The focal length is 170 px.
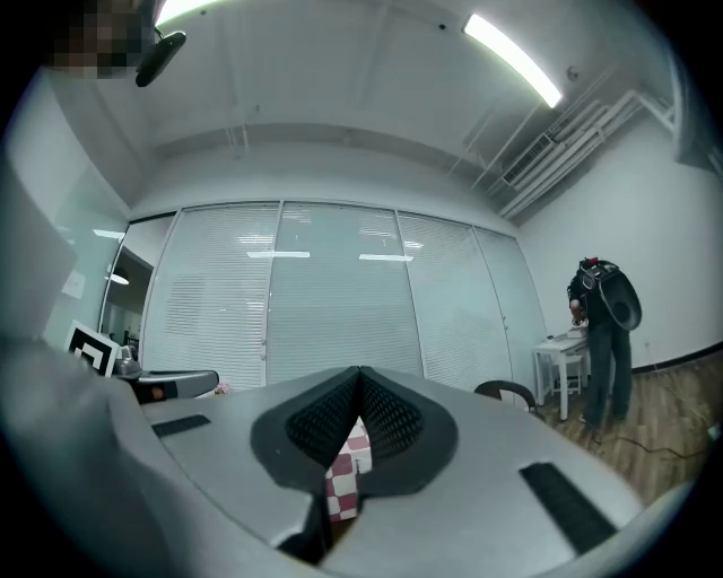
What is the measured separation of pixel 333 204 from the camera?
1455 mm

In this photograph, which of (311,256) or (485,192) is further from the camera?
(485,192)

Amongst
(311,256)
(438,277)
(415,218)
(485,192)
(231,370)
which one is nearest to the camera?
(231,370)

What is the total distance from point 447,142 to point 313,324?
2.532 m

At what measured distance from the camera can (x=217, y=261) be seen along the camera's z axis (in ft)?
3.501

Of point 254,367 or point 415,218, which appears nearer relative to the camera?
point 254,367

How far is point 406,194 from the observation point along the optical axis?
168.3 centimetres

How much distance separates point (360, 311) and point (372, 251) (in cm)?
50.4

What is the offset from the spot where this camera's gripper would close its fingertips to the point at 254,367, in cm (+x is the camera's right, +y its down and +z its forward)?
(-67.6, 45.9, 79.9)

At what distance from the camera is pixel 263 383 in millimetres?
873

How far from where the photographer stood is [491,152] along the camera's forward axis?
1634 mm

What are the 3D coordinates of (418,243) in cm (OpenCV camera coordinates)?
(50.4, -39.3, 150.8)

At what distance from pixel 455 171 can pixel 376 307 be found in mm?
2353

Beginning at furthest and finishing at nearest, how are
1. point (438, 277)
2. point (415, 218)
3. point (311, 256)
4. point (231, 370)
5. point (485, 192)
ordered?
point (485, 192)
point (415, 218)
point (438, 277)
point (311, 256)
point (231, 370)

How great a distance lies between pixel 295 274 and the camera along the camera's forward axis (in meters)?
1.178

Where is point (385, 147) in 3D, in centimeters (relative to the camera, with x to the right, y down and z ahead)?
(27.9, -176.0, 180.9)

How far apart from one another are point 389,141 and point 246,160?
5.535 ft

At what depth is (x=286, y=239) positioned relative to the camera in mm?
1252

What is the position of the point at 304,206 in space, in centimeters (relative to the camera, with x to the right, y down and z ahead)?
(-52.8, -71.2, 139.6)

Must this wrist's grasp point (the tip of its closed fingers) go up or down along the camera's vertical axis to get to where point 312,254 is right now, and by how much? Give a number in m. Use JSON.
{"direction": "up", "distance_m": 0.292}

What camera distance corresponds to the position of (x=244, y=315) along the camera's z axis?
1.001 metres

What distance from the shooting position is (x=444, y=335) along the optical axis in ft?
4.072

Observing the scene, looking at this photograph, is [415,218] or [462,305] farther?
[415,218]

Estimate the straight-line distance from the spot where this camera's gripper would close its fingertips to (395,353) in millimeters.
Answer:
1138

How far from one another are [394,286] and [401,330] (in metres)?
0.339

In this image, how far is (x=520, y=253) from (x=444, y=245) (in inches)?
58.92

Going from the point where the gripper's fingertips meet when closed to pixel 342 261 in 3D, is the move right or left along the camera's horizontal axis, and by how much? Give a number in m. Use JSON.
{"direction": "left", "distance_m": 0.153}
